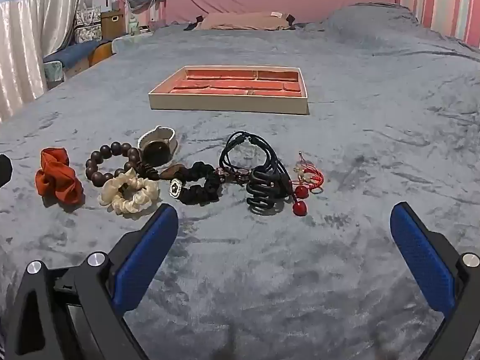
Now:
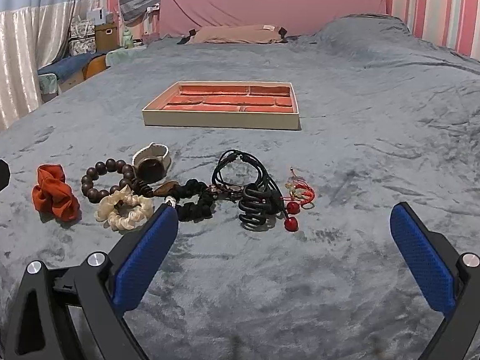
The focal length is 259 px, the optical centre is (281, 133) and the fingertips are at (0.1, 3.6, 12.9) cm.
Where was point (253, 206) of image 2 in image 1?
[262, 189]
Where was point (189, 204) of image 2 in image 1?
[195, 187]
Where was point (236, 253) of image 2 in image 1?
[242, 237]
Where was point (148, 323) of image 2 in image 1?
[150, 309]
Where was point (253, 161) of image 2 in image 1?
[261, 143]
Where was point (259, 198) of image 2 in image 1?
[268, 181]
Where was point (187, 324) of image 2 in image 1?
[191, 310]
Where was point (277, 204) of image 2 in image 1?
[285, 188]
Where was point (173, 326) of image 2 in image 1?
[176, 313]
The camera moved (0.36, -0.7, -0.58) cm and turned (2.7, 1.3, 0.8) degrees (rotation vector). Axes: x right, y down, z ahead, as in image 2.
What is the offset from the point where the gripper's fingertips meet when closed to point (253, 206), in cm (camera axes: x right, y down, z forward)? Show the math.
Match in image 1: (262, 189)
Lens distortion: small
Without the rotation = (262, 189) rotated by (-2.7, -1.3, -0.8) degrees = (257, 202)
Disparity in x = 257 − 253 = 4 px, too small to triangulate
Depth by eye ≈ 27.1 cm
Right of the camera ≈ -3.0 cm
Down from the camera ≈ 7.8 cm
Offset = (right, down, depth) − fingertips = (-3.0, 7.8, 27.1) − (0.1, 3.6, 12.9) = (-3.1, 4.2, 14.2) cm
If I closed now, would that point be between the fingertips? no
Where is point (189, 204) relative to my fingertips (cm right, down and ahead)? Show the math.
Match in image 1: (195, 187)
Lens distortion: small
Without the rotation = (195, 187) rotated by (-2.7, -1.3, -0.8) degrees = (188, 202)
Disparity in y = 202 − 204 = -2 px, too small to triangulate
Depth by eye ≈ 27.8 cm
Right of the camera ≈ -10.7 cm
Down from the camera ≈ 8.2 cm
Offset = (right, down, depth) − fingertips = (-10.7, 8.2, 27.8) − (0.1, 3.6, 12.9) = (-10.8, 4.6, 14.9) cm
If I closed now, would that point be between the fingertips? no
